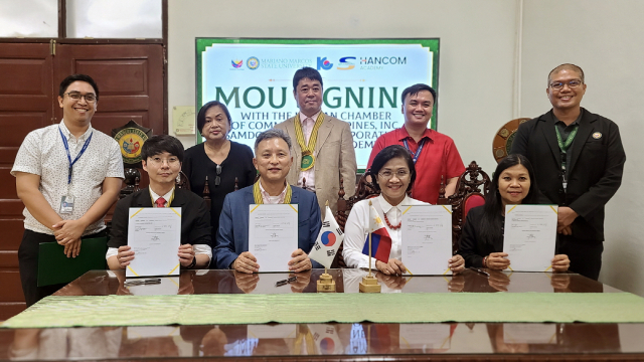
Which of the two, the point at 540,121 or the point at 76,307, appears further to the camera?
the point at 540,121

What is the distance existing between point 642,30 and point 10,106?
4.87 meters

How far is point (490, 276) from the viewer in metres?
2.06

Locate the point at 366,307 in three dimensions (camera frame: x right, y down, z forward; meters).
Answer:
(0.14, 0.40, 1.55)

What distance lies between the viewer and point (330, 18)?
443 centimetres

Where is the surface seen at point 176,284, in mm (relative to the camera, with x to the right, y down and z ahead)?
(-560, 397, 1869)

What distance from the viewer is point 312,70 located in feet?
10.8

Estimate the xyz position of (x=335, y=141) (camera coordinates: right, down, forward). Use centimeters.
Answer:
(9, -27, 330)

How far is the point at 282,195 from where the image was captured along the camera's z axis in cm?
236

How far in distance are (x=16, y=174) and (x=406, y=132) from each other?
2.34 m

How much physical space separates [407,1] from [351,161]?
77.1 inches

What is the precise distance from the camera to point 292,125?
336 centimetres

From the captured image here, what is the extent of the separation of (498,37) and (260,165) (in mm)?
3185

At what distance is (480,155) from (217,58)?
258 centimetres

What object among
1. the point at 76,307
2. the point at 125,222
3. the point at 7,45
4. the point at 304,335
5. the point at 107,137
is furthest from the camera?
the point at 7,45

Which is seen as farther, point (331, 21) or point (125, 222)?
point (331, 21)

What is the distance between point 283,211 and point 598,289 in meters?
1.27

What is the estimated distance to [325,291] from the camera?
5.79 feet

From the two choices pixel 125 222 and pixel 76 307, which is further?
pixel 125 222

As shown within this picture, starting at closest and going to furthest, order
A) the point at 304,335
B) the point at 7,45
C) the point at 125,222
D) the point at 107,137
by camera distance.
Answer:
the point at 304,335, the point at 125,222, the point at 107,137, the point at 7,45

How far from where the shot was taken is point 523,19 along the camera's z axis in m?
4.42

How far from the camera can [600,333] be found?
53.1 inches

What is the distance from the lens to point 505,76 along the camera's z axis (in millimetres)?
4520
